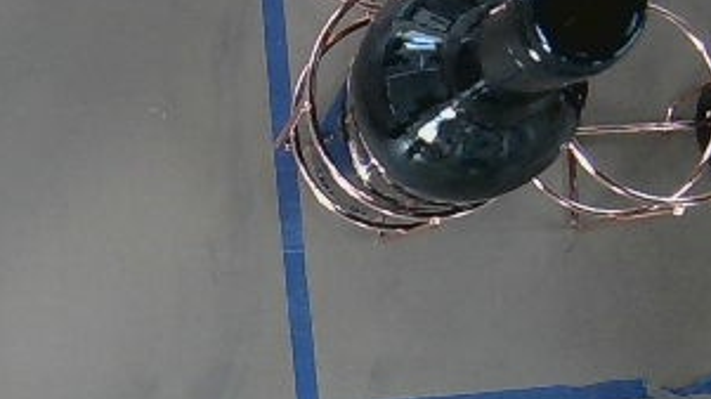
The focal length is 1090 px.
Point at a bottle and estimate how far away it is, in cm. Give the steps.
Location: (457, 107)
Endpoints: (387, 2), (576, 127)
Apparent size = sqrt((576 - 387)^2 + (127 - 2)^2) = 227 px
True size: about 6.8 cm
Depth = focal length * true size / apparent size = 1090 * 6.8 / 227 = 32.7 cm
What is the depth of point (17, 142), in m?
0.493
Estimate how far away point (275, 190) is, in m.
0.493
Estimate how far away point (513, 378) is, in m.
0.496
